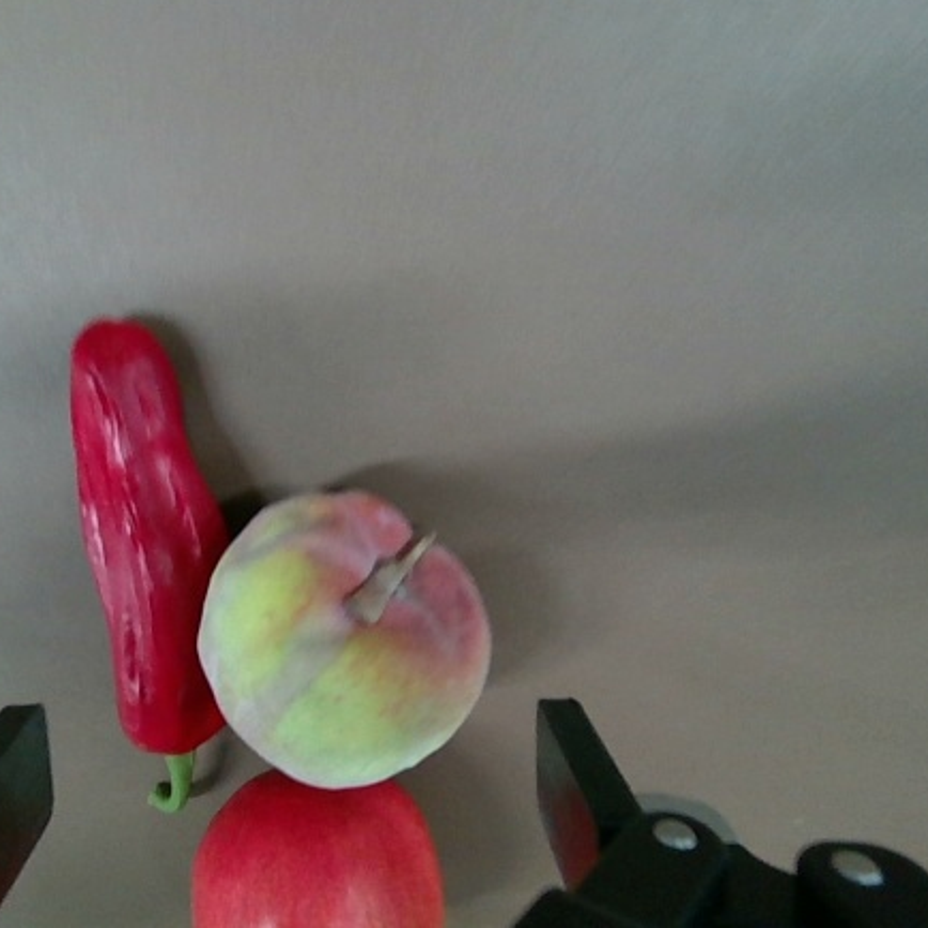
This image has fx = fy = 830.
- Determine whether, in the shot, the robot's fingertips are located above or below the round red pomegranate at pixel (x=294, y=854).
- The robot's fingertips appear above the round red pomegranate at pixel (x=294, y=854) in the shot.
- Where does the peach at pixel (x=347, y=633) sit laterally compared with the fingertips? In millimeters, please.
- 11 mm right.
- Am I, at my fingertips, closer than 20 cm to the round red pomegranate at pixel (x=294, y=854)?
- yes
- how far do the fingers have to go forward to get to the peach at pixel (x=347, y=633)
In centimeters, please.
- The peach at pixel (x=347, y=633): 4.8 cm.
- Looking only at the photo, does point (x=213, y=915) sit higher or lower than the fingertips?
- In the photo, point (x=213, y=915) appears lower than the fingertips.
